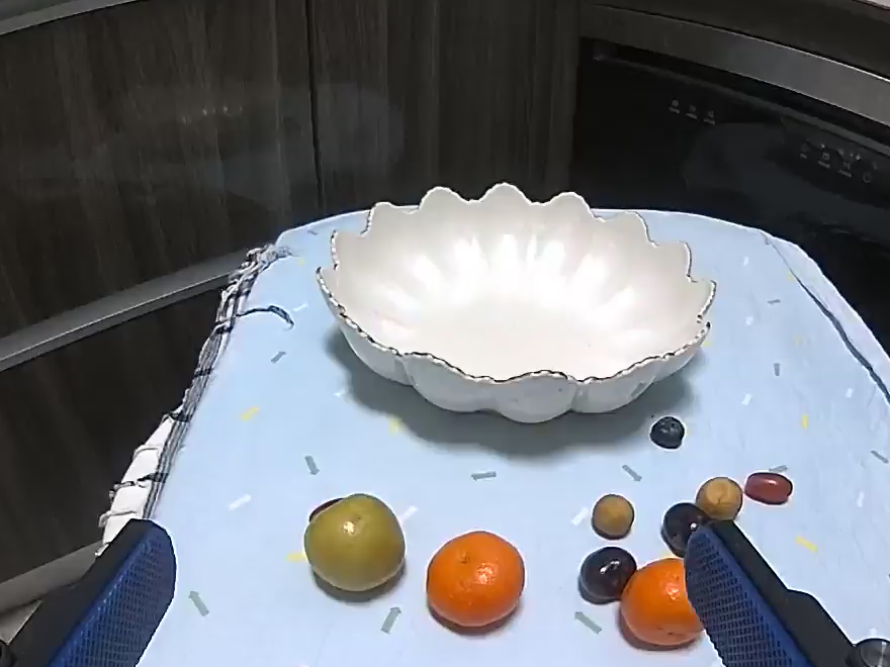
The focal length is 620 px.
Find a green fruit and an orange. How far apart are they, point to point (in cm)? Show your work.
Green fruit: at (354, 543), depth ≈ 27.6 cm
Orange: at (474, 578), depth ≈ 26.6 cm
Offset in the image plane ≈ 5.7 cm
Depth offset = 27.6 - 26.6 = 1.0 cm
Distance = √(offset in the image plane² + depth offset²) = √(5.7² + 1.0²) = 5.8 cm
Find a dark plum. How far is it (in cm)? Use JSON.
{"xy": [606, 573], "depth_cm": 28.0}
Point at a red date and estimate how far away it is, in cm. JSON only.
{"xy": [768, 488], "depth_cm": 33.1}
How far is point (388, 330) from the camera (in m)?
0.470
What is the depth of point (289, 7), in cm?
58.9
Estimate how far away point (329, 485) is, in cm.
35.5
